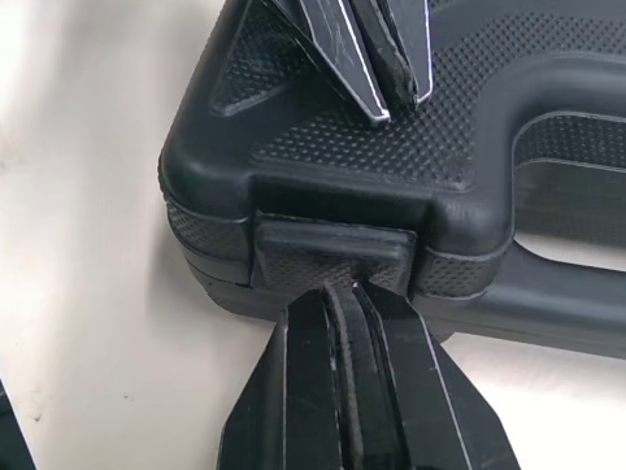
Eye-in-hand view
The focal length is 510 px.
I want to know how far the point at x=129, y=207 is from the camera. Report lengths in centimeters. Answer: roughly 15.7cm
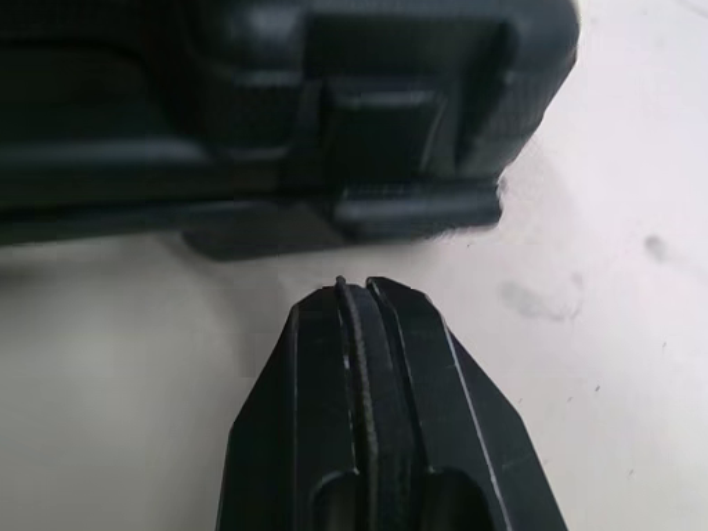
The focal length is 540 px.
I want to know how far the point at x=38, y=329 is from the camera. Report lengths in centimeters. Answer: roughly 9.5cm
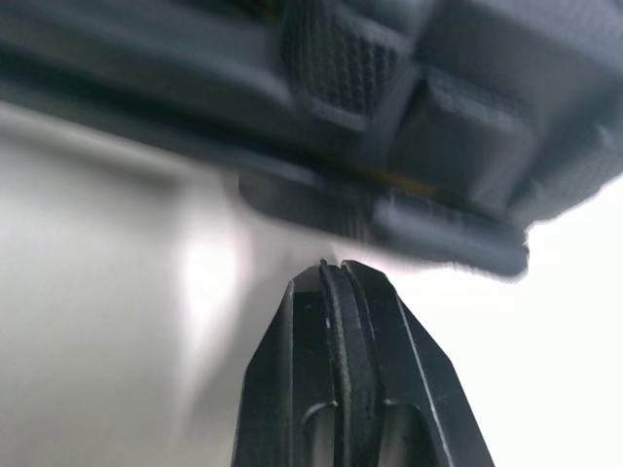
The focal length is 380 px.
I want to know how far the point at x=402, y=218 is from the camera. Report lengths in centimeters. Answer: roughly 6.9cm
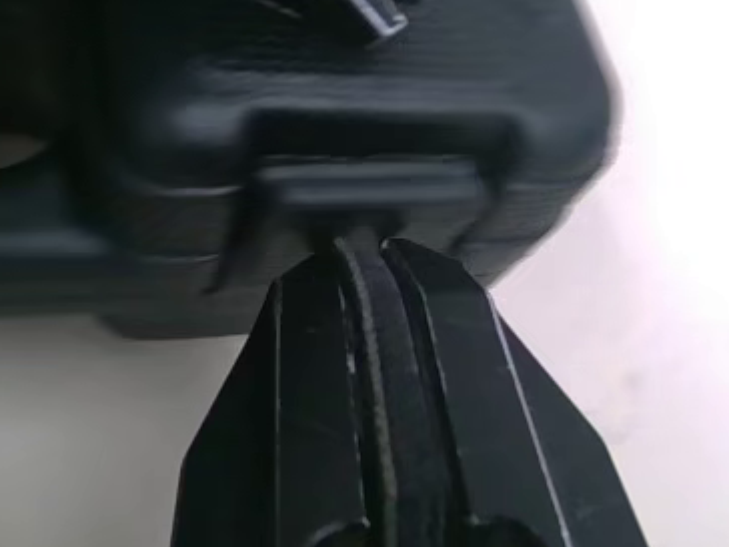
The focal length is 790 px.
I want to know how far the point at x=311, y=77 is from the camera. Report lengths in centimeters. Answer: roughly 8.2cm
